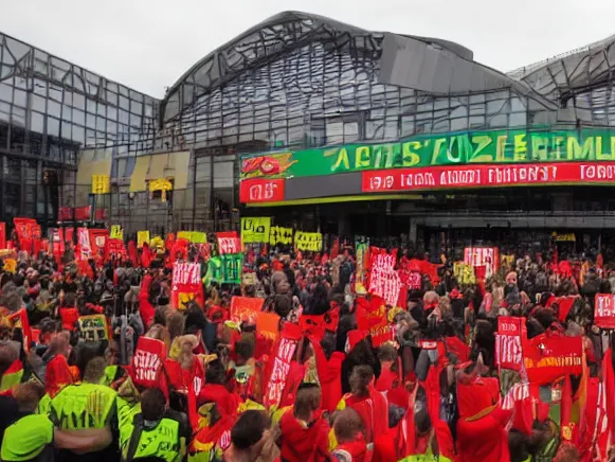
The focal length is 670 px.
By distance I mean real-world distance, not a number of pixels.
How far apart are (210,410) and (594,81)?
52.5 meters

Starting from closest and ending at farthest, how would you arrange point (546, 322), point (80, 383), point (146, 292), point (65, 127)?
1. point (80, 383)
2. point (546, 322)
3. point (146, 292)
4. point (65, 127)

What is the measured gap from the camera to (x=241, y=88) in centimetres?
5384

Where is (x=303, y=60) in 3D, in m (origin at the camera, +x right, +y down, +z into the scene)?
(-0.26, -12.61, 50.09)

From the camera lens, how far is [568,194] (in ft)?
120

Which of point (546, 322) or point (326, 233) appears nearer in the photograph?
point (546, 322)

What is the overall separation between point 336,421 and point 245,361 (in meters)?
2.74

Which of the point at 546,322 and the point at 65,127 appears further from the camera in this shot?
the point at 65,127

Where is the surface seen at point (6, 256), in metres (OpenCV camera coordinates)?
(-8.63, 0.75, 20.10)

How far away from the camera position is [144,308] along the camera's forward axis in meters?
11.7

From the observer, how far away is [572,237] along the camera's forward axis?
36.7 metres

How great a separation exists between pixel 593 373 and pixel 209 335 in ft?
17.8

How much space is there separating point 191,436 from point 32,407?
4.19 ft

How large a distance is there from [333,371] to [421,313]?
442 centimetres

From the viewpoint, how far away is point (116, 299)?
1374 cm

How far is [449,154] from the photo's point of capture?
113 feet

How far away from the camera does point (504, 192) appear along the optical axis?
36.5 metres

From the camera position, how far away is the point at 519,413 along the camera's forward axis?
5015mm

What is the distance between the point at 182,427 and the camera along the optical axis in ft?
18.3

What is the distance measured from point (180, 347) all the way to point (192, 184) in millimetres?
40543

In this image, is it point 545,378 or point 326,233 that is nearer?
point 545,378

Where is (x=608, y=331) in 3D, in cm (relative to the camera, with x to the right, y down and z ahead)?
(460, 153, 997)

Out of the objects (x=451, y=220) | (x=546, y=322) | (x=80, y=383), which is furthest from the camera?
(x=451, y=220)
